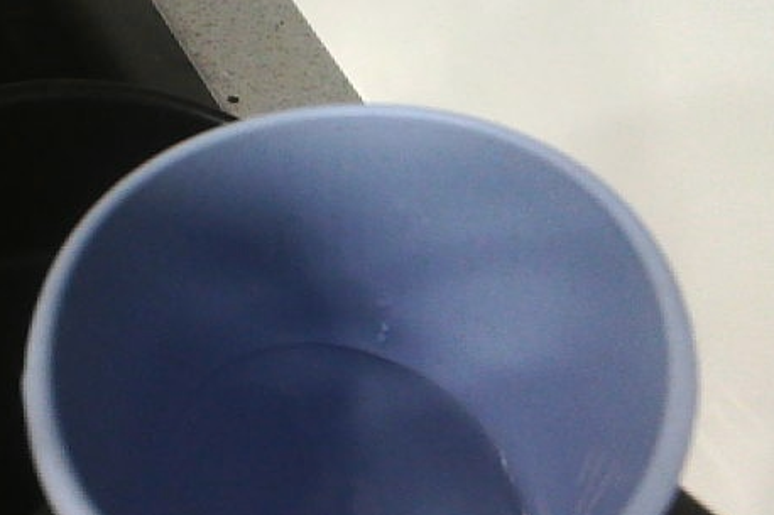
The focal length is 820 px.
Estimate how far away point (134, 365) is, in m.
0.125
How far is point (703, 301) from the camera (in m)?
0.397
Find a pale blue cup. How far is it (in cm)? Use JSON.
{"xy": [360, 374], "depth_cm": 16.8}
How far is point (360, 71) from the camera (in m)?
0.522
